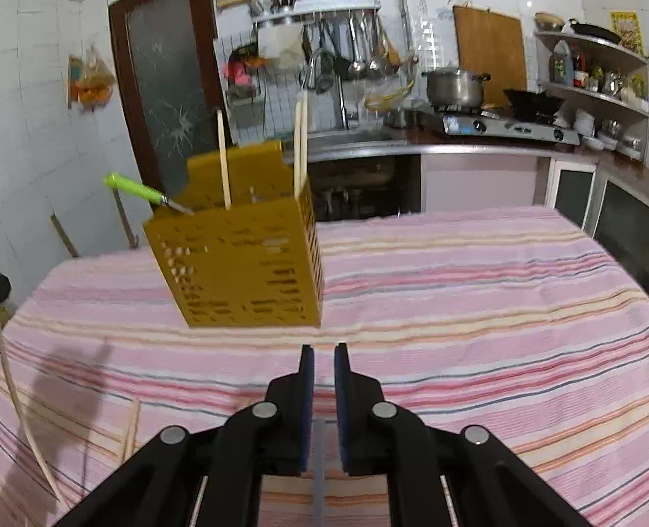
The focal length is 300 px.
[request] Find the depth of pixel [363, 50]. A rough figure will do. Tell me briefly.
[reply] Looks like 111 cm.
[request] Check: pixel [133, 364] nearer than 40 cm to camera?
[reply] yes
[request] Depth-wise, how much farther is pixel [168, 188] than pixel [526, 140]? A rough figure will do. Tell me briefly.
[reply] 65 cm more distance.
[request] Is pixel [185, 334] at a shallower depth than pixel [473, 363]?
[reply] no
[request] Measure the straight-line distance from pixel [168, 188] to pixel [185, 334]. A rough figure will do. Tell me briefly.
[reply] That's roughly 160 cm.
[request] Compute the depth of pixel [242, 327] in camera coordinates. A rough figure will do. Tell me briefly.
[reply] I'd say 29 cm.
[request] Straight-line distance, pixel [526, 140] to pixel [242, 327]? A rough figure will do. Tell me briefly.
[reply] Just about 124 cm.
